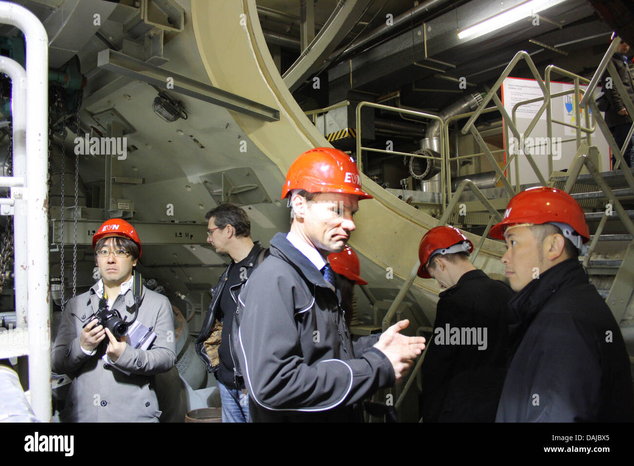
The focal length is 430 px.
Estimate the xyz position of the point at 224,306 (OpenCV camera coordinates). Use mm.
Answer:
(-549, 434, 2559)

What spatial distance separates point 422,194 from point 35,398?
6282 mm

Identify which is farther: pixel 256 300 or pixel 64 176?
pixel 64 176

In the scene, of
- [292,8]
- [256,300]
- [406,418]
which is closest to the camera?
[256,300]

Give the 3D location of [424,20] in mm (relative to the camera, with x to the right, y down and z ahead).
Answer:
(2029, -4017, 8172)

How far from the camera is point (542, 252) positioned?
1720 mm

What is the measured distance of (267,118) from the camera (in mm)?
3285

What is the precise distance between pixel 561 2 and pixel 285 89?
5.46 meters

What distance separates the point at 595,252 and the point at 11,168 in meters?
4.38

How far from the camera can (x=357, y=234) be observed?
371cm

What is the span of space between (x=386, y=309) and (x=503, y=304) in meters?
2.16

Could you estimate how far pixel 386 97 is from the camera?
9906mm

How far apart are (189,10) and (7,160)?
1648mm

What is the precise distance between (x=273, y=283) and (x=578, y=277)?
1109mm

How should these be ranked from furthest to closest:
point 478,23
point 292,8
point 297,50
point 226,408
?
1. point 297,50
2. point 292,8
3. point 478,23
4. point 226,408

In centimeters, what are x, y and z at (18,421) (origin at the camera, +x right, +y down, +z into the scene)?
(-55, 35, 79)

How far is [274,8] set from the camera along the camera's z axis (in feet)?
27.7

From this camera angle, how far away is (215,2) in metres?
3.08

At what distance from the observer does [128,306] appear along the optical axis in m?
2.26

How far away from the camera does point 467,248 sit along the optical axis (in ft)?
8.47

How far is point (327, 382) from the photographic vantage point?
1.21 m

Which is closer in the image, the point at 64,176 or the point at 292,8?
the point at 64,176

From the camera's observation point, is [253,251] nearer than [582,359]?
No
